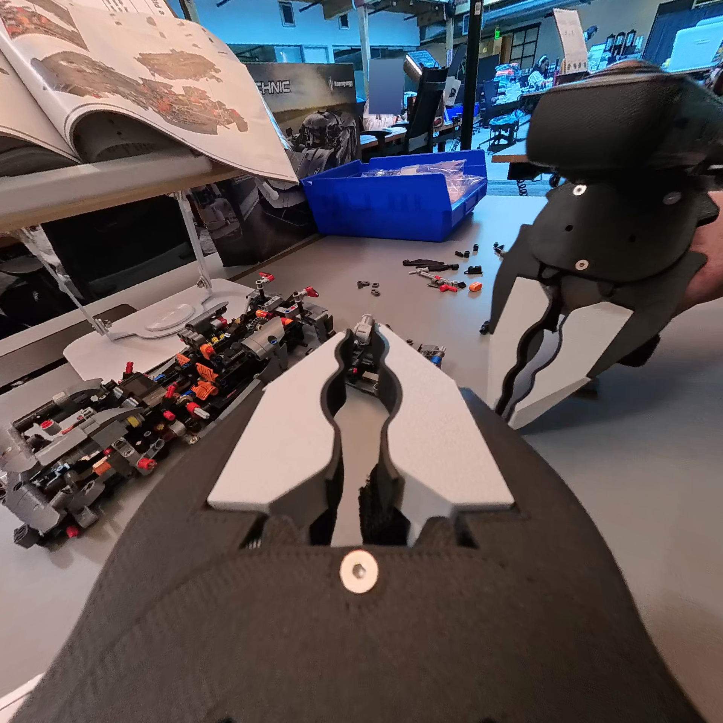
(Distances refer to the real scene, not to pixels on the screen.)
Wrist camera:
the spot at <337, 716> to the spot at <156, 42> straight line = 559 mm
depth reading for the spot at <348, 245> = 557 mm
dist the spot at <147, 208> to the spot at <638, 659> = 1411 mm
point-to-point distance the spot at <109, 127>–the spot at <12, 568> = 348 mm
the spot at <12, 568> depth from viewpoint = 186 mm
the spot at <638, 659> depth (from camera) = 43 mm
additional distance the spot at <147, 208> beyond the spot at <337, 716> = 1024 mm
